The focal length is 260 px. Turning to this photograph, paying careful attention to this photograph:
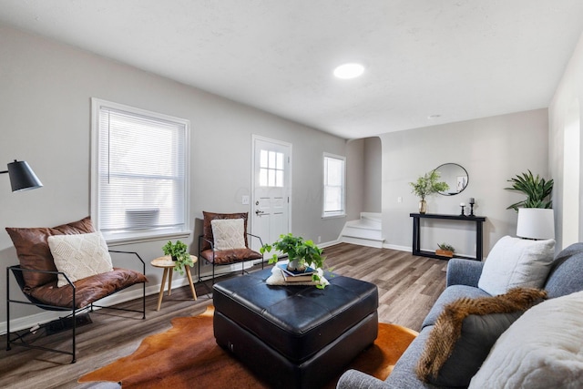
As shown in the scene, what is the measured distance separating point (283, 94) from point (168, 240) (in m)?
2.39

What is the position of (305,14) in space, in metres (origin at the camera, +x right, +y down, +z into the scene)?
(0.11, -1.37, 1.97)

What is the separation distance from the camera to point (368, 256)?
4.87m

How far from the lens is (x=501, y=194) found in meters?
4.37

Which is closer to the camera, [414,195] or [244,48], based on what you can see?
[244,48]

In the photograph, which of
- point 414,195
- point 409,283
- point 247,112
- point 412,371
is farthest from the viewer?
point 414,195

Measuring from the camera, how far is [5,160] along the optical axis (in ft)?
6.98

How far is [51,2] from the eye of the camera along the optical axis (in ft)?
6.15

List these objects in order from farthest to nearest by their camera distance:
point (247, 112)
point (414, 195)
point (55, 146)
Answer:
1. point (414, 195)
2. point (247, 112)
3. point (55, 146)

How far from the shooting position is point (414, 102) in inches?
149

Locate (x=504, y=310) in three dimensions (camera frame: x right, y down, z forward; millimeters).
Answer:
(739, 402, 901)

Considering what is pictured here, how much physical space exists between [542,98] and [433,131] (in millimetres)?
1616

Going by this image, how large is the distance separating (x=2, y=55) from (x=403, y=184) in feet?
19.1

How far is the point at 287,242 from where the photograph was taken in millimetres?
2020

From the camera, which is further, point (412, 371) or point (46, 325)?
point (46, 325)

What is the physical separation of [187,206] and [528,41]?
12.7 feet

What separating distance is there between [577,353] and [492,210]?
15.7 ft

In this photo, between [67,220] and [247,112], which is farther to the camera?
[247,112]

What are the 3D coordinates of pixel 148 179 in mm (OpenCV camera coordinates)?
(-1651, -179, 3002)

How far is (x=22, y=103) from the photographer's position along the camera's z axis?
2203 millimetres

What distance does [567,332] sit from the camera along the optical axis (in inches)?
25.0

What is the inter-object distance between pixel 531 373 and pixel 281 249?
1.56m

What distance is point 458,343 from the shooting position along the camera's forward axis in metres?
0.84
